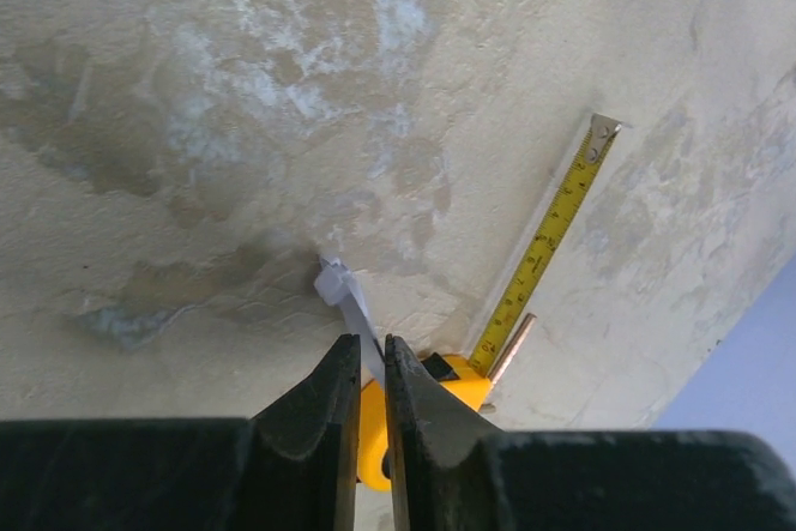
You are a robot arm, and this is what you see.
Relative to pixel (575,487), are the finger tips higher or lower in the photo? In the photo, the finger tips appear higher than pixel (575,487).
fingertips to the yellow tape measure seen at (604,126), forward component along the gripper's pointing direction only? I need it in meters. 0.083 m forward.
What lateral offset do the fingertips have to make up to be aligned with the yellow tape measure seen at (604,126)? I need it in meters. Close to 0.085 m to the right.
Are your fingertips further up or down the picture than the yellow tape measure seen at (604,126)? The fingertips are further down in the picture.
